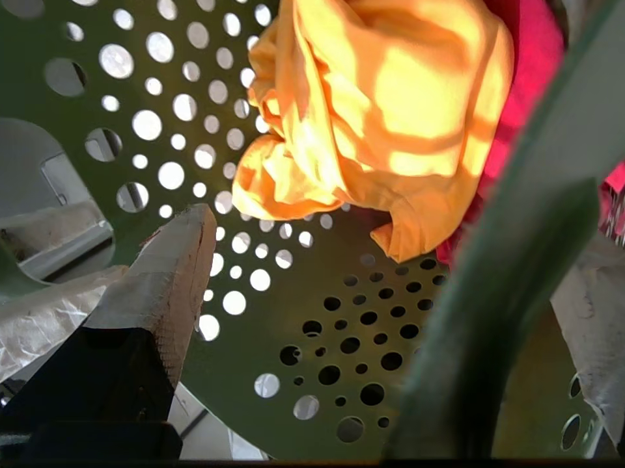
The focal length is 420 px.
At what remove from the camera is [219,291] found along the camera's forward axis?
34.4cm

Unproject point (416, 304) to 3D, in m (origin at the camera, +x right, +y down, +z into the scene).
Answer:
(0.088, 0.060, 0.351)

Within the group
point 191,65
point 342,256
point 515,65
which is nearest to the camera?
point 515,65

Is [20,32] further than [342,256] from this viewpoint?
No

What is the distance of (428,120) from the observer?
22.7 centimetres

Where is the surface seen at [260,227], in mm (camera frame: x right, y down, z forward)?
(-44, -6, 365)

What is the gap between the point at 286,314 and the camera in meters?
0.36

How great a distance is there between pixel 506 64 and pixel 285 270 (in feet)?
0.80

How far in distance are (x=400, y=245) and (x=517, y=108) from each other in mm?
191

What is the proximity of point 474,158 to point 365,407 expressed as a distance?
0.19m

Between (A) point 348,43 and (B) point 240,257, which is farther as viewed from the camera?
(B) point 240,257

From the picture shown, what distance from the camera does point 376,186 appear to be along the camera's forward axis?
1.048 ft

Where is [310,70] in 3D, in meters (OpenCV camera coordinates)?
(-0.001, -0.100, 0.257)

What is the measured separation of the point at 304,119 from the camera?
0.27 meters

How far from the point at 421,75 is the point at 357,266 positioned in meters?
0.22

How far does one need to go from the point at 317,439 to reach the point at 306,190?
0.18m

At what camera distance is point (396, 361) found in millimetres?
327

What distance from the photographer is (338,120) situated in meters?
0.27

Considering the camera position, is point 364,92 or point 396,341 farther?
point 396,341

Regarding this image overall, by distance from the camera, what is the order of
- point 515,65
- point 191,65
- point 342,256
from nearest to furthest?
1. point 515,65
2. point 191,65
3. point 342,256

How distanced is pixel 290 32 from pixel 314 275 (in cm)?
20.7

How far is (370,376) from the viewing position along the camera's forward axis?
314mm

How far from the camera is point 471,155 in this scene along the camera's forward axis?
0.26 m
